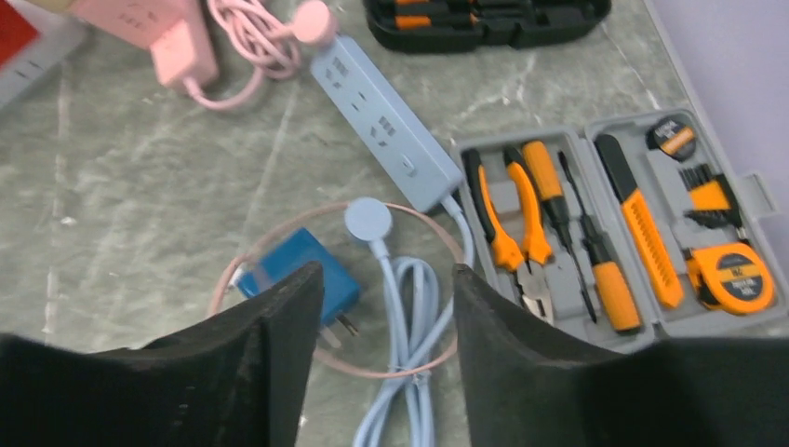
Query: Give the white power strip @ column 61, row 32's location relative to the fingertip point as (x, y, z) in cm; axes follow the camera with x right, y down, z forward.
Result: (-29.2, -18.4, 20.1)
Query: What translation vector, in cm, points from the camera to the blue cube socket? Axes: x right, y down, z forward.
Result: (-6.9, 2.0, 27.3)
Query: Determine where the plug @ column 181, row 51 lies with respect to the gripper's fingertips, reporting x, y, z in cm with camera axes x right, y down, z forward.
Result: (-18.0, -16.2, 18.9)
